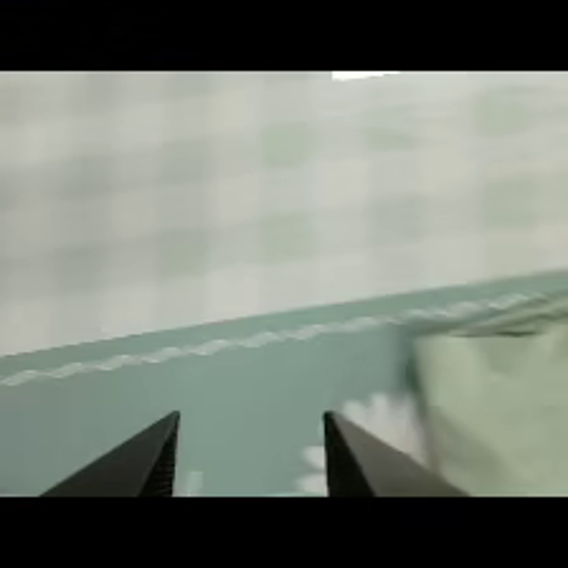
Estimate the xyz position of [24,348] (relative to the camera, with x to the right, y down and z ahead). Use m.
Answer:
(-0.169, 0.025, 0.441)

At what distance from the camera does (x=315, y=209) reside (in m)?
0.451

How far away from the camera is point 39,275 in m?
0.456

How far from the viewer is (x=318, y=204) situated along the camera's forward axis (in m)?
0.452

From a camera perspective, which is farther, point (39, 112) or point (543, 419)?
point (39, 112)

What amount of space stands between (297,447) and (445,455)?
9.7cm

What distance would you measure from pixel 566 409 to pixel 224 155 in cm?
30.7

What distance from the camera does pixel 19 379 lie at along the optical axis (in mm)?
435

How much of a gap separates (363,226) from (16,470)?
1.024 ft

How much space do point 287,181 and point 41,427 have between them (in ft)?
0.864

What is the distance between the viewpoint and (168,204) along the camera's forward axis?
0.463 meters

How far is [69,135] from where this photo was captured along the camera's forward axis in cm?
48.7

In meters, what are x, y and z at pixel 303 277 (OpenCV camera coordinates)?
(0.043, -0.029, 0.438)

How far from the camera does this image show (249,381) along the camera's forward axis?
42.0 centimetres

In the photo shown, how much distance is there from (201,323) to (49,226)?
0.149m

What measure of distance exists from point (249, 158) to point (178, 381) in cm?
18.7

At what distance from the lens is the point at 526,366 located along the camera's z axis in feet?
1.256

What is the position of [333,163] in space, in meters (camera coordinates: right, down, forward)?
(0.069, -0.120, 0.459)

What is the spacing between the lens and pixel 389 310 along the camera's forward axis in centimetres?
42.5
